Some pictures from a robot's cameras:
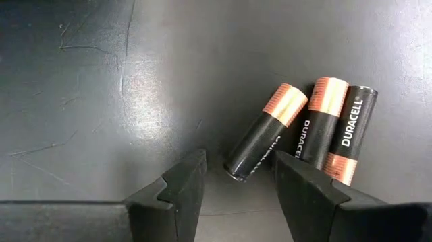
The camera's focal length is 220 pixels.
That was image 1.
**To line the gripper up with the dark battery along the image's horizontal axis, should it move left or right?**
Right.

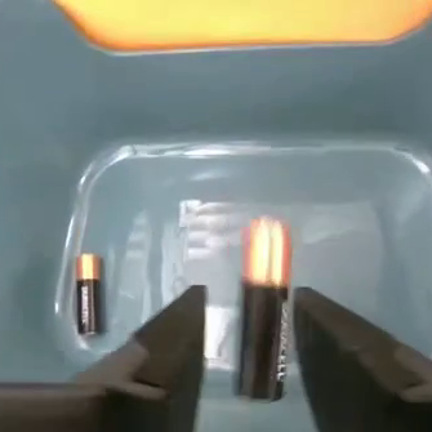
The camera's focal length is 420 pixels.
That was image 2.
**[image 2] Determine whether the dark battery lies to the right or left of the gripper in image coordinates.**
Left.

